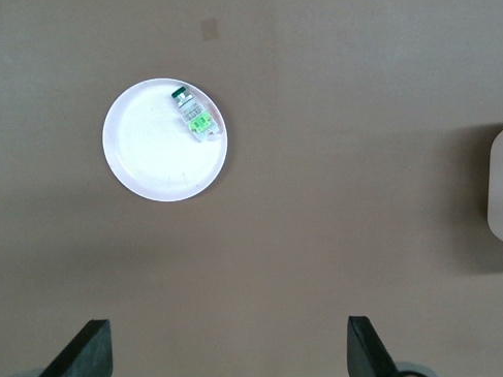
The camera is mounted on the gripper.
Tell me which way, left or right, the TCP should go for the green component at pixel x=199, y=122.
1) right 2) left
2)
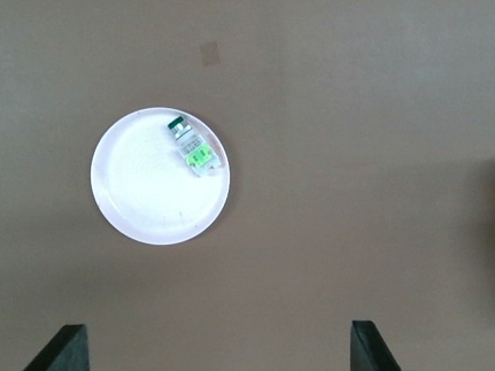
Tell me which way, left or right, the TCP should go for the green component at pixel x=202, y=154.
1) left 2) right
1)
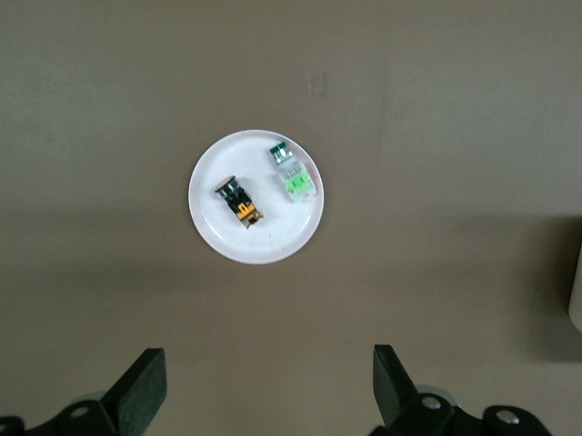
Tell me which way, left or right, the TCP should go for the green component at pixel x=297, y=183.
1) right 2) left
1)
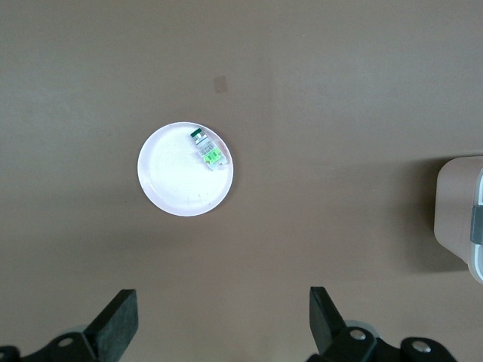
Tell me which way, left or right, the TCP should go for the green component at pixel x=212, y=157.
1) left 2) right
1)
